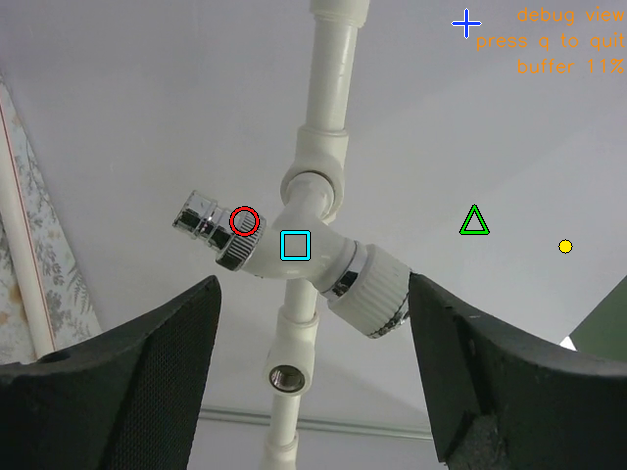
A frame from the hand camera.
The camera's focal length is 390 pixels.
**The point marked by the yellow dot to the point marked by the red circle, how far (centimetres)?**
62.9

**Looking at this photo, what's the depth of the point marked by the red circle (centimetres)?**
13.6

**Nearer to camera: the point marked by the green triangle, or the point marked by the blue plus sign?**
point marked by the blue plus sign

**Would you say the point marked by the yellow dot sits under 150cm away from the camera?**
yes

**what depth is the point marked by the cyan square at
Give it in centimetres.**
15.2

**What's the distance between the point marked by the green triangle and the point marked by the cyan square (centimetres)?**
48.7

